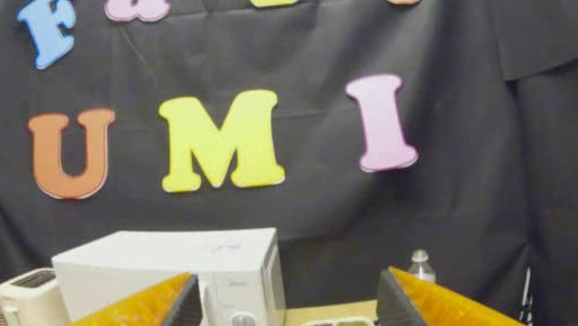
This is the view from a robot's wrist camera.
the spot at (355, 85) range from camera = 990 millimeters.
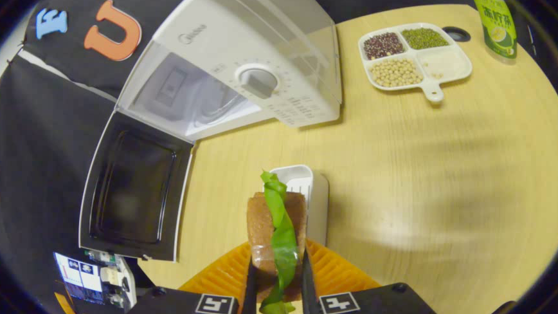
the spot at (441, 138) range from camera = 172 millimeters.
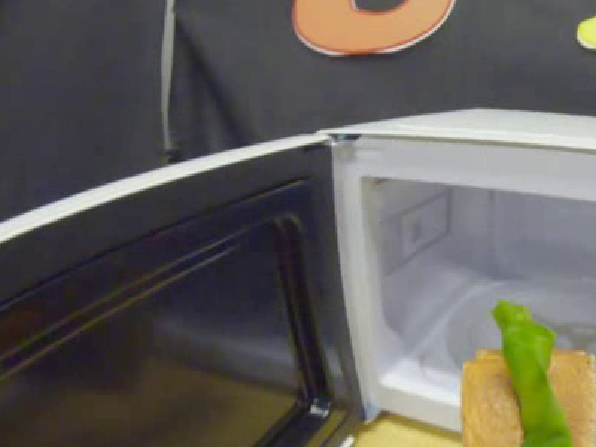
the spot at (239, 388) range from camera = 266 millimeters.
